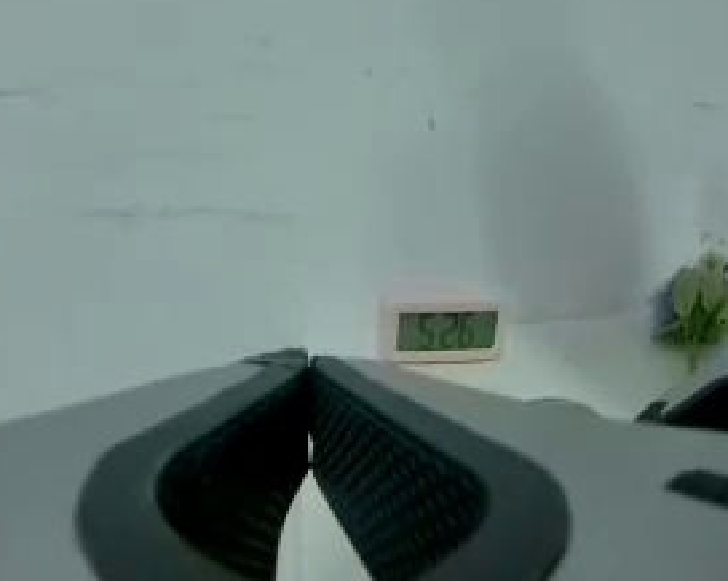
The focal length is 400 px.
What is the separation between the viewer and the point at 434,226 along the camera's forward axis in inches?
18.90

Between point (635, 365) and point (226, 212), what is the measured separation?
21.57 inches

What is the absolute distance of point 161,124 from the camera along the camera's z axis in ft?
1.283

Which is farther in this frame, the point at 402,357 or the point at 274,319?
the point at 274,319

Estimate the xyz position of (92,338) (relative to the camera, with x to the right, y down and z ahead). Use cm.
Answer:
(-34.8, 8.1, 47.2)

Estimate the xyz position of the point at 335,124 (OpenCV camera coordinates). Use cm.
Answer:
(-2.9, -18.3, 42.2)

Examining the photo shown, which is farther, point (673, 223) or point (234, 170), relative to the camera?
point (673, 223)

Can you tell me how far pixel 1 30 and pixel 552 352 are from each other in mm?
809

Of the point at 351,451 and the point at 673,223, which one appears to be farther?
the point at 673,223

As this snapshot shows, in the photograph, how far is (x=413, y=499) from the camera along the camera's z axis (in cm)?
8.4

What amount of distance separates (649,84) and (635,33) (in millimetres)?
73

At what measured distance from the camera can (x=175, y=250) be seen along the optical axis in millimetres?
445

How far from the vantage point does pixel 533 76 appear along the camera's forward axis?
436mm

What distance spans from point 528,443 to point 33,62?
0.578m

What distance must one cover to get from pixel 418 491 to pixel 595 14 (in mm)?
594

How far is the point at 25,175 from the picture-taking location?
0.385 metres

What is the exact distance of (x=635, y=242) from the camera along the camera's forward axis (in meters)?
0.538

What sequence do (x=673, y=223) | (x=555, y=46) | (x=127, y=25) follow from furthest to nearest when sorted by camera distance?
(x=673, y=223)
(x=555, y=46)
(x=127, y=25)

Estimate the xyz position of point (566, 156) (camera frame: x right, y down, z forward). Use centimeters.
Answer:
(26.3, -15.7, 47.8)

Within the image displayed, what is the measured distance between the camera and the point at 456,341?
435 millimetres

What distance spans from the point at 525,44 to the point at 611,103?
149 millimetres

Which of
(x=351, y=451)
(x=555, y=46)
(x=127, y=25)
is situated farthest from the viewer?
(x=555, y=46)

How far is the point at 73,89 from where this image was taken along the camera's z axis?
1.175 ft
